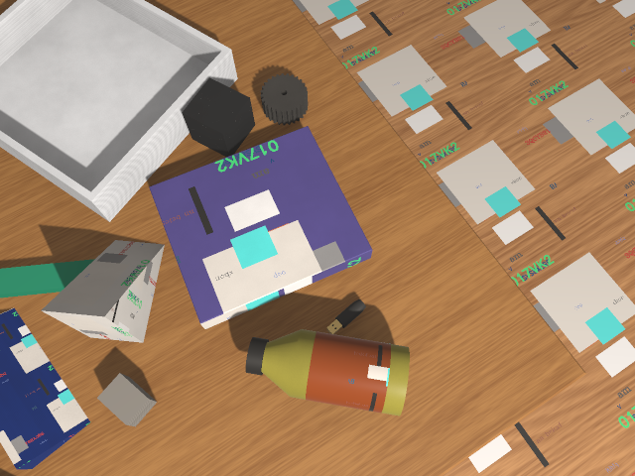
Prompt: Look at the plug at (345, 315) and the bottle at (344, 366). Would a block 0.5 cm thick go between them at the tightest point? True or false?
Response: True

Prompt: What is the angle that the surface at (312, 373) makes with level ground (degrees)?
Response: Approx. 21°

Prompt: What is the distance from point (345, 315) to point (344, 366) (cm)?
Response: Approx. 6.8 cm

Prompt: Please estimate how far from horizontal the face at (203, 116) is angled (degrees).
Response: Approx. 1°

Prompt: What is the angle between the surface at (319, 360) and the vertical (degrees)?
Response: Approx. 89°

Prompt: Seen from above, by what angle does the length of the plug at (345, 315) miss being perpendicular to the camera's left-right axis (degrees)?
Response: Approx. 49°

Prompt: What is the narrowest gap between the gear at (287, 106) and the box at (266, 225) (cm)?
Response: Approx. 2.2 cm

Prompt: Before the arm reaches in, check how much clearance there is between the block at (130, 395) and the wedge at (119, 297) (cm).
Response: Approx. 3.1 cm

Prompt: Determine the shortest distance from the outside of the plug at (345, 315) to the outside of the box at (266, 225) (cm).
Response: Approx. 3.3 cm

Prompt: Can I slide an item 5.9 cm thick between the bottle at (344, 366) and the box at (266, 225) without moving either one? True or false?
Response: False

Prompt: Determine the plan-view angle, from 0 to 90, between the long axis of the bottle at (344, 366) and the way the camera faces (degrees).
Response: Approx. 80°

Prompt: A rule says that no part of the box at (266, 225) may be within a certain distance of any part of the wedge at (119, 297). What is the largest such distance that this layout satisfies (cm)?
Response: Approx. 0.8 cm

